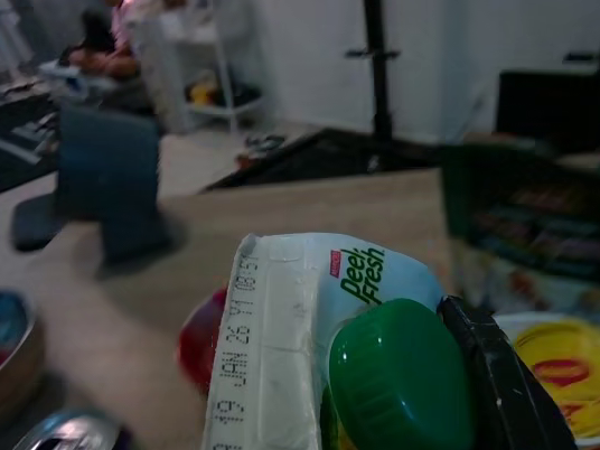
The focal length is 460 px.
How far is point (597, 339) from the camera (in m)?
0.265
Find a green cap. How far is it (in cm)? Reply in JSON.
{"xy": [402, 396], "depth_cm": 6.3}
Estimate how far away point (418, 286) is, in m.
0.086
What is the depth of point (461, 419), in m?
0.066
